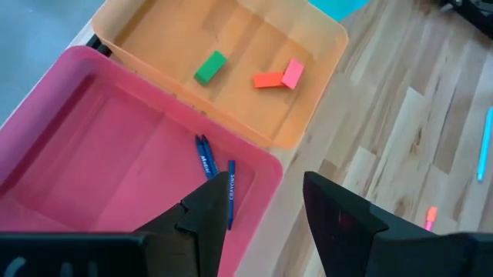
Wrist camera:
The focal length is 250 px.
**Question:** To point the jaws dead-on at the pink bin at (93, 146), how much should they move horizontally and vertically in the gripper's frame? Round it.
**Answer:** It's 19 centimeters left and 5 centimeters down.

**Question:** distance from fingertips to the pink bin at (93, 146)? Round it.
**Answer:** I estimate 26 centimeters.

